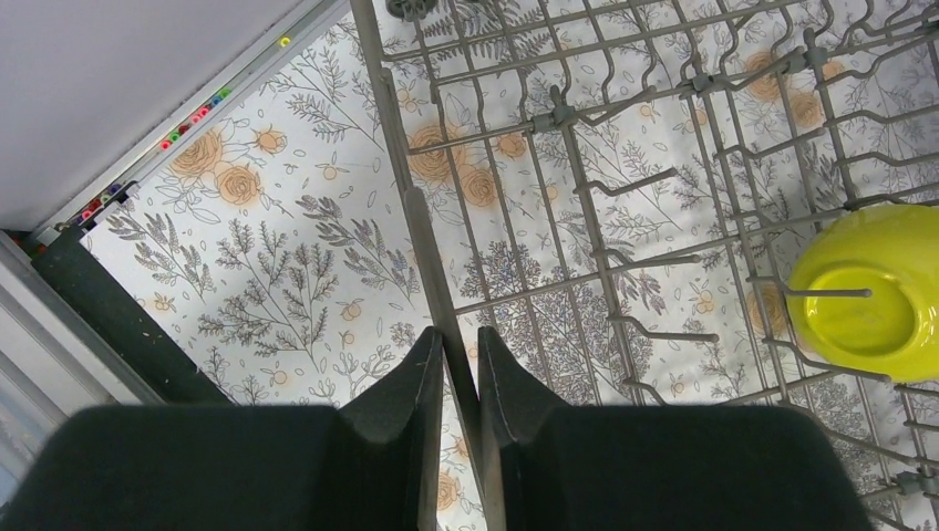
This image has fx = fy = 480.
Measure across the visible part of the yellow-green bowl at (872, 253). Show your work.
Physical size ≈ 9.9 cm
Edge pixels: (863, 209), (863, 368)
Apparent size = 368 - 209 = 159 px
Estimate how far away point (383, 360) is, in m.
0.339
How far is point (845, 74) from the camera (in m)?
0.371
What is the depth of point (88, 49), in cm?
27.8
